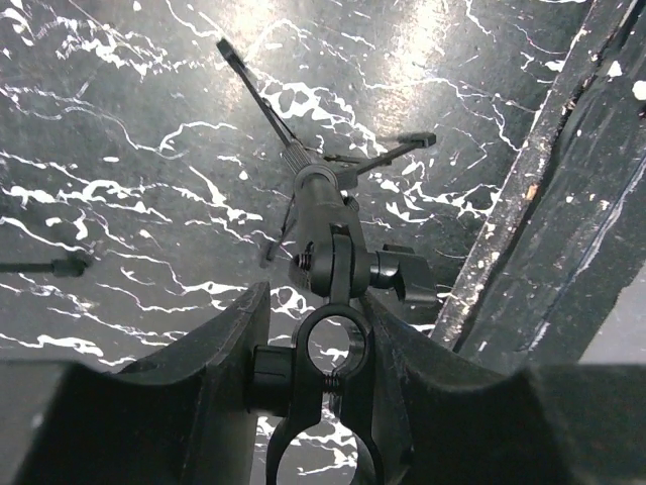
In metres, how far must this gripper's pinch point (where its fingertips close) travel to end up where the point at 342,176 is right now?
0.09

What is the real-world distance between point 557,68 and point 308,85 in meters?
0.18

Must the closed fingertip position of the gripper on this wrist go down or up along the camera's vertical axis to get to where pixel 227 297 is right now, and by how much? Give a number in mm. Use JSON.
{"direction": "down", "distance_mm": 25}

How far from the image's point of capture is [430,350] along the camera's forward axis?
0.09m

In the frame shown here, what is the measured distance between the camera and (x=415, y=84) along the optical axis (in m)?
0.28

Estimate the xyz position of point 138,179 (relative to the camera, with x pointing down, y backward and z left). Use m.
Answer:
(-0.049, -0.292, 0.131)

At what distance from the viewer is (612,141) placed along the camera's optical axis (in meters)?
0.31

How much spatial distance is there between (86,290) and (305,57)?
0.25 meters

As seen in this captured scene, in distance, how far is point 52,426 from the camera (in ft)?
0.10

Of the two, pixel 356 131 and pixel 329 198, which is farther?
pixel 356 131

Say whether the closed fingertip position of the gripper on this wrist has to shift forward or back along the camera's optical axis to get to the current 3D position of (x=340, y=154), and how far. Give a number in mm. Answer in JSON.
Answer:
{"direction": "forward", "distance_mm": 145}

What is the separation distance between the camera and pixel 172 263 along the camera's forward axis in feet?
1.04

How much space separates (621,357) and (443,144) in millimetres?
289

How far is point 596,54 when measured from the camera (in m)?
0.28

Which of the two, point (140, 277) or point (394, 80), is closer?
point (394, 80)

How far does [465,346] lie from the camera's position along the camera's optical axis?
37.3 centimetres

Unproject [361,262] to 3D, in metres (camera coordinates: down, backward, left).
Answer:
(0.005, -0.133, -0.016)

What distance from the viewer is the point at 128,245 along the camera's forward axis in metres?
0.31

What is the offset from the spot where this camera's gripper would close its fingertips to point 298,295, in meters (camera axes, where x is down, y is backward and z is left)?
(0.024, -0.187, 0.013)

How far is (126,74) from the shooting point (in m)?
0.27

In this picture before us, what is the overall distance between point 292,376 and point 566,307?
34.3cm

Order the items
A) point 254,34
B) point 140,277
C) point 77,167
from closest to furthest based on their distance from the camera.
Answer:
point 254,34
point 77,167
point 140,277

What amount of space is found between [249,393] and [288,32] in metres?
0.25

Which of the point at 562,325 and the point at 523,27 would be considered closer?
the point at 523,27

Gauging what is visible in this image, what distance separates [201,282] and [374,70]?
8.27 inches

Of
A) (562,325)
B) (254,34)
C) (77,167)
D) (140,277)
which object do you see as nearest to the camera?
(254,34)

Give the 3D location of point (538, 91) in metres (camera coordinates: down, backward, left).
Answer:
(-0.113, -0.287, -0.164)
